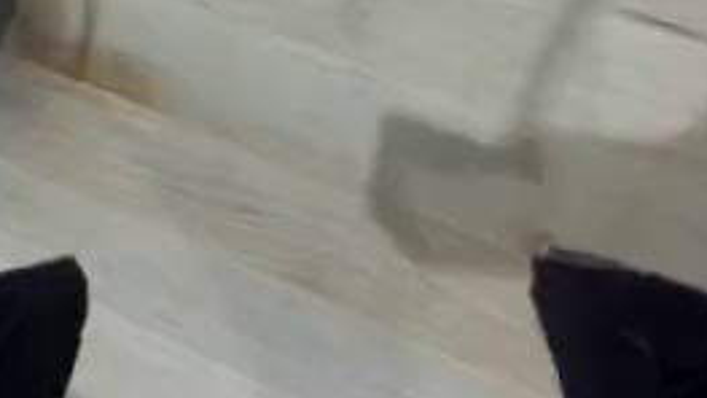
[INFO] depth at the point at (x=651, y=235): 33.6 centimeters
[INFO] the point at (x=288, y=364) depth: 39.3 centimeters
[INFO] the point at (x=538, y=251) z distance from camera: 35.0 centimeters
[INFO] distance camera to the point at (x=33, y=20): 40.7 centimeters
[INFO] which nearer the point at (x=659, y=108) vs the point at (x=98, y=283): the point at (x=659, y=108)
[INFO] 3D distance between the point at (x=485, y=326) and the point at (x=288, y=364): 8.3 centimeters
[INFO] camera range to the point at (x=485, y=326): 36.2 centimeters
